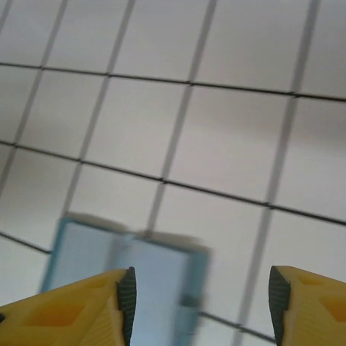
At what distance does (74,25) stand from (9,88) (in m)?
0.11

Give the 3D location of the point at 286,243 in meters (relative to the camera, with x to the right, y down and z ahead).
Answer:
(0.090, 0.056, 0.230)

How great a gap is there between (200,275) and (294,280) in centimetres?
18.0

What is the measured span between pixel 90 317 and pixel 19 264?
0.30m

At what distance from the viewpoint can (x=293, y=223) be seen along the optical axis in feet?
0.76

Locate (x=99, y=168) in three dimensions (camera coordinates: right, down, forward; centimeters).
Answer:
(-7.5, -0.4, 31.1)

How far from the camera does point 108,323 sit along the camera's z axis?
0.235 feet

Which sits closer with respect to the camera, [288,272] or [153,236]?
[288,272]

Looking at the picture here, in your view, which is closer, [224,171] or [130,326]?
[130,326]

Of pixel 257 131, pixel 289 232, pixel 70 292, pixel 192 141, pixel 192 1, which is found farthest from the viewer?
pixel 192 1

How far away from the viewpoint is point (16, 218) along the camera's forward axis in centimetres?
33.9

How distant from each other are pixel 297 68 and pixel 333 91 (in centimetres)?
3.9

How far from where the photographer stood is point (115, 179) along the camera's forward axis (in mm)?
302

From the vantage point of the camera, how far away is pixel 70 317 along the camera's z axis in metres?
0.07

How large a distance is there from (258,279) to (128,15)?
0.31 m

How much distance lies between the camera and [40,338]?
5.9 centimetres

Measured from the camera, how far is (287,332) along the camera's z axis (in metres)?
0.07

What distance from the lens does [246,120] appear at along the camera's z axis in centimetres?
26.3

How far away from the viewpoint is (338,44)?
0.25m

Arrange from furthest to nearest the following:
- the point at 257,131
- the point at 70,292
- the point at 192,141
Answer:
1. the point at 192,141
2. the point at 257,131
3. the point at 70,292

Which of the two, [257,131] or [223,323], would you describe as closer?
[223,323]

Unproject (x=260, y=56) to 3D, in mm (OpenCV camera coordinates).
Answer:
(82, -109, 270)

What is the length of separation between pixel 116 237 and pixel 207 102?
0.502 feet
